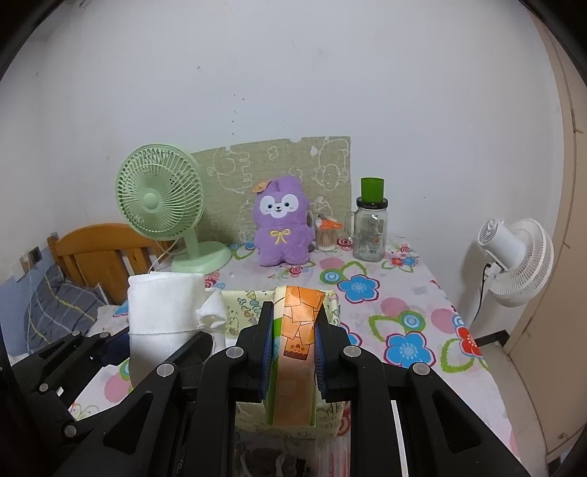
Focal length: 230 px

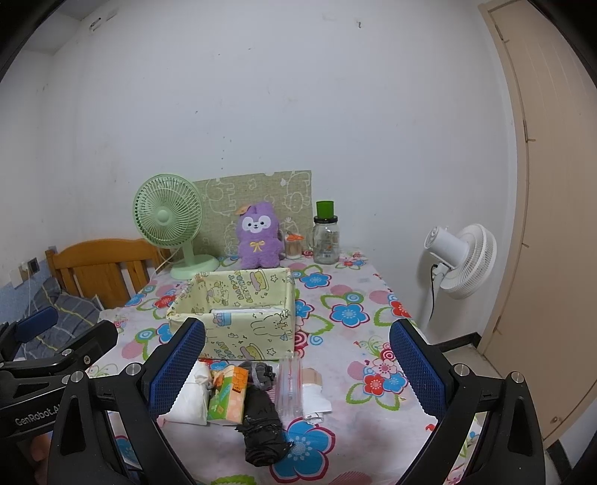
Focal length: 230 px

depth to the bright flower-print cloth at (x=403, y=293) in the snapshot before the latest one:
39.1 cm
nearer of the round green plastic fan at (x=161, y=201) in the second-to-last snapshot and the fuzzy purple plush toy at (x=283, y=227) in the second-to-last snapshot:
the round green plastic fan
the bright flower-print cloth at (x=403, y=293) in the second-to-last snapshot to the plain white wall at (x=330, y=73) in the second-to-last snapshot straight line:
54.4 cm
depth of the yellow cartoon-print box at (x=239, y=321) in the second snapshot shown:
30.8 cm
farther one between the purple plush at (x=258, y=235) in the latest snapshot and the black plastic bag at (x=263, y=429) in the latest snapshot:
the purple plush
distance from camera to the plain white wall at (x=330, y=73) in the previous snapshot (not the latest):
43.5 cm
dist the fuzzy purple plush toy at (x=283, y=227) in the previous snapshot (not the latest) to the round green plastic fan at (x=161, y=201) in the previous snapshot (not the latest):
26.9 cm
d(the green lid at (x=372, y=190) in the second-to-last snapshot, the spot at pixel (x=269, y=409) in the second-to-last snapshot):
44.6 cm
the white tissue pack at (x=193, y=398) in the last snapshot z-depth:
23.0 cm
